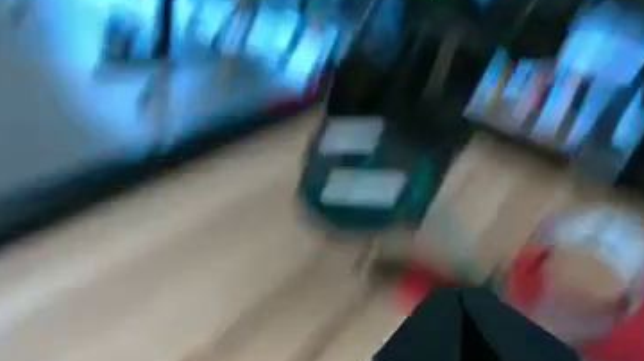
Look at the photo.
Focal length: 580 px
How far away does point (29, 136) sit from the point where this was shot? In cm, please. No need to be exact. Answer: 206 centimeters
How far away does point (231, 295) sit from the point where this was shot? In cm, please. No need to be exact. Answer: 36 centimeters
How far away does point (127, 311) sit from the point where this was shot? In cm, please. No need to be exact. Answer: 34 centimeters
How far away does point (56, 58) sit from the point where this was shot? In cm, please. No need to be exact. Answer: 267 centimeters
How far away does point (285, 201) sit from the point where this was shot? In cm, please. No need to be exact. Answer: 46 centimeters
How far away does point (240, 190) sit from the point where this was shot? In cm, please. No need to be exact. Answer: 47 centimeters
